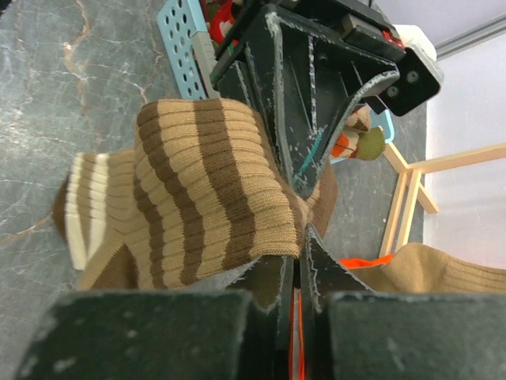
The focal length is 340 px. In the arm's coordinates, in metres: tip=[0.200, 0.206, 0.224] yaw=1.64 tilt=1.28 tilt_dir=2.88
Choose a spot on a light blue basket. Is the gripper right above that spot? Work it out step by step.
Light blue basket: at (181, 23)
Spot straight below the gripper: (117, 252)
Gap right in the picture ≈ 0.012 m
Gap up in the picture ≈ 0.209 m
Picture right, in the arm's axes = (cos(yaw), sin(yaw)) = (cos(1.64), sin(1.64)) = (-0.069, 0.998)
Picture up, in the arm's axes = (-sin(yaw), cos(yaw)) = (-0.998, -0.069)
Move = gap right × picture right + gap up × picture up = 0.012 × (-0.069, 0.998) + 0.209 × (-0.998, -0.069) = (-0.209, -0.002) m
Target = tip + move = (0.200, 0.206) + (-0.209, -0.002) = (-0.009, 0.204) m
Length of the move = √((-0.209)² + (-0.002)²) = 0.209 m
Lined up (within 0.02 m)? 0.209 ≥ 0.02, so no
